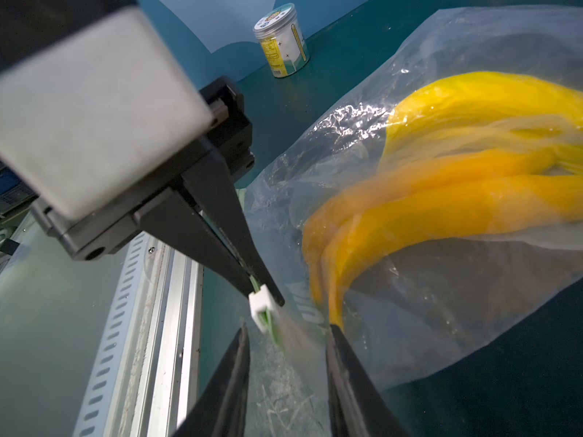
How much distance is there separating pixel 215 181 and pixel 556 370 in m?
0.202

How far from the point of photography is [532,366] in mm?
146

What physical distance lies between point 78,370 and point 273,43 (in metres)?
0.521

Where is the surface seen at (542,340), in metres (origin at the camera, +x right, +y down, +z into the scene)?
(0.144, 0.065, 0.150)

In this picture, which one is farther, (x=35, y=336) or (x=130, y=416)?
(x=35, y=336)

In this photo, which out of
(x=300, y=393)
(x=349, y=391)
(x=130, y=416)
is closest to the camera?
(x=349, y=391)

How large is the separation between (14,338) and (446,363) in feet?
1.817

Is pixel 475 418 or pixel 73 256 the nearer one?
pixel 73 256

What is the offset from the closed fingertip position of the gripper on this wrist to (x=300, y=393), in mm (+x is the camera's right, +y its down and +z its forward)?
(10, 70, 84)

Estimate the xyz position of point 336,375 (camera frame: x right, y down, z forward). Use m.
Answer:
(0.014, 0.046, 0.080)

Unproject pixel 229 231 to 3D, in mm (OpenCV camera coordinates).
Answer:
(-29, 5, 113)

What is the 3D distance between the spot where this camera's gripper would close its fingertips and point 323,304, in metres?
0.099

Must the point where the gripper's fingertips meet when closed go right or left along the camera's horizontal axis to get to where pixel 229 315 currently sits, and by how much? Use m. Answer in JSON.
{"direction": "left", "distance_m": 0.057}

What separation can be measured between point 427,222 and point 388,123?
89mm

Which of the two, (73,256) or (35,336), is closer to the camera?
(73,256)

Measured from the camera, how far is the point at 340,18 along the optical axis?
52.9cm

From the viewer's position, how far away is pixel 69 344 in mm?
301

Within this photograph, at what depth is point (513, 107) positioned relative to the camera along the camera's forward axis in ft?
0.518

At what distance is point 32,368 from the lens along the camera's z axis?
0.303 metres

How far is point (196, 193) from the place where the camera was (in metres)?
0.105

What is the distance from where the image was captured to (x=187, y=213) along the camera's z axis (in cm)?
10.5

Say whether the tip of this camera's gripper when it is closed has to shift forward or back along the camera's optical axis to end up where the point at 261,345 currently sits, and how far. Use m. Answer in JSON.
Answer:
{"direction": "forward", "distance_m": 0.114}

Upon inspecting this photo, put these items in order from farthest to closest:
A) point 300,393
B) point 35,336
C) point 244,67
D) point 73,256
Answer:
point 244,67 → point 35,336 → point 300,393 → point 73,256

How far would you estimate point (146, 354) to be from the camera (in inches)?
9.78

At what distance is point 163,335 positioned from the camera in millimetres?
254

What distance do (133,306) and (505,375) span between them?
34.4 cm

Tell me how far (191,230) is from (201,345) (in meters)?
0.168
